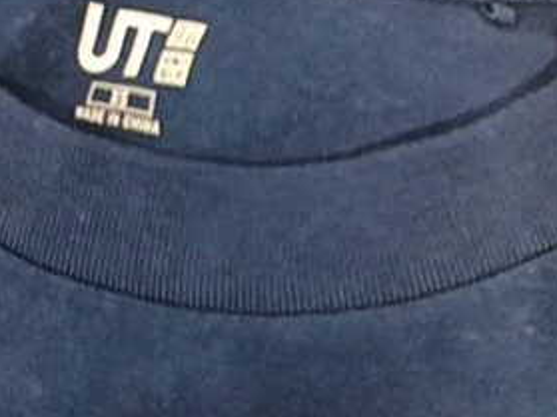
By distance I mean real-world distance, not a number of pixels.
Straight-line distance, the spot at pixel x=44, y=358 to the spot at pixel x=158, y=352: 1.9 cm.
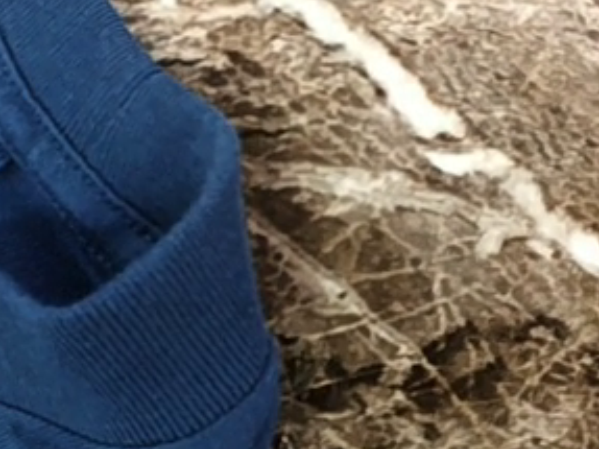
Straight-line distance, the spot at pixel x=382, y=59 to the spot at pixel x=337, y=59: 0.7 cm.
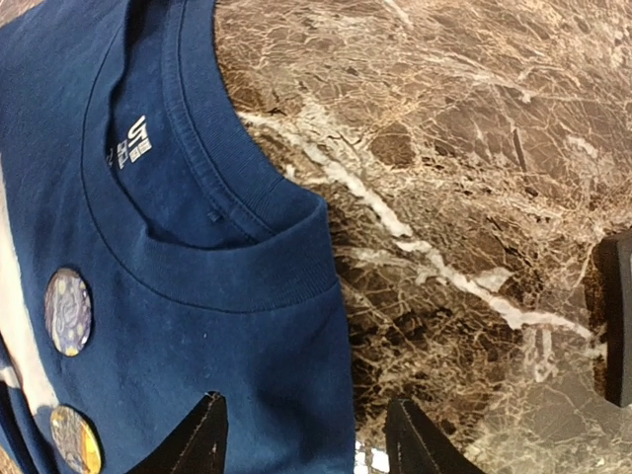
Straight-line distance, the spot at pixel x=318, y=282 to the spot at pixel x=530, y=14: 15.1 cm.
